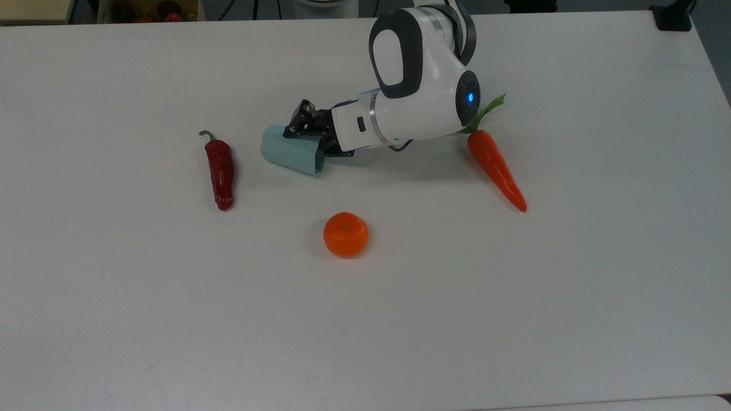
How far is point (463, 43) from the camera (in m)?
0.728
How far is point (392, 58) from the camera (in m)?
0.664
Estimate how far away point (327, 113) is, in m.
0.802
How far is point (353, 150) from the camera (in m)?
0.878
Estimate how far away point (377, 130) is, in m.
0.731
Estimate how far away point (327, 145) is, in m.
0.862
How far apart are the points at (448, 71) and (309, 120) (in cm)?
28.3
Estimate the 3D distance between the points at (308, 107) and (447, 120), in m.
0.247
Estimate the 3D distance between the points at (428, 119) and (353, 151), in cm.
23.1
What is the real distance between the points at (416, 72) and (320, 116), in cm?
20.7
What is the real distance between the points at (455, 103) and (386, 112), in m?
0.107
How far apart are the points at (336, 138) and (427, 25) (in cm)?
22.5
